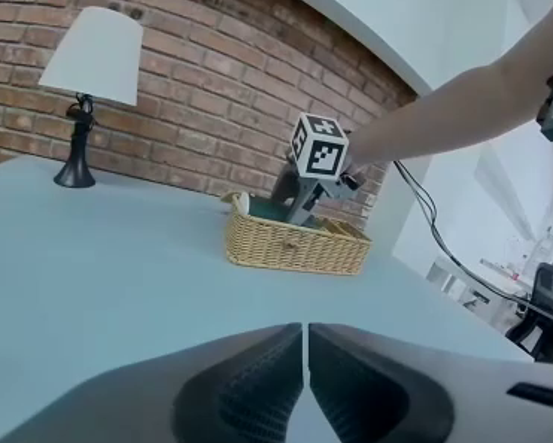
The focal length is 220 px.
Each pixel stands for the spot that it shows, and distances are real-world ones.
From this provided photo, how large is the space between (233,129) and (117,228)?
1.462ft

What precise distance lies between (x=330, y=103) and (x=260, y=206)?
0.548m

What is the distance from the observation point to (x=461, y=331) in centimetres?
35.6

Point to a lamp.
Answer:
(90,79)

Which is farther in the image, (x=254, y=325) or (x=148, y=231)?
(x=148, y=231)

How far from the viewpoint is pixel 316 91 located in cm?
69.2

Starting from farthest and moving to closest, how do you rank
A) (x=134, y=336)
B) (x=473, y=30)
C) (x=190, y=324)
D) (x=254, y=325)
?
1. (x=473, y=30)
2. (x=254, y=325)
3. (x=190, y=324)
4. (x=134, y=336)

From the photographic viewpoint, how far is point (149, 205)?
488 millimetres

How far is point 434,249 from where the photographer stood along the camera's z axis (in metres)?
0.999

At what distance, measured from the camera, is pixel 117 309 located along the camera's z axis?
0.213 m

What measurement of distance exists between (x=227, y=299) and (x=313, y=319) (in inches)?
4.88

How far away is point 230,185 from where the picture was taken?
72.4 cm

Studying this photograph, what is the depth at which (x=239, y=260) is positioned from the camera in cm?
38.2

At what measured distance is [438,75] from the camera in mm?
674

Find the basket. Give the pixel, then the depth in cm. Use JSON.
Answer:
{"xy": [297, 243], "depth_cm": 40.3}

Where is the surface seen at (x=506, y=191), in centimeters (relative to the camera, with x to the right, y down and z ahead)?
(214.8, -27.5, 147.4)

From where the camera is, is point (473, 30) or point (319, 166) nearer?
point (319, 166)

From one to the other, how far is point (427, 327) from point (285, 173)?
41.0 cm

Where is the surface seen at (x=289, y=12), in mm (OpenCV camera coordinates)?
(21, -656, 552)
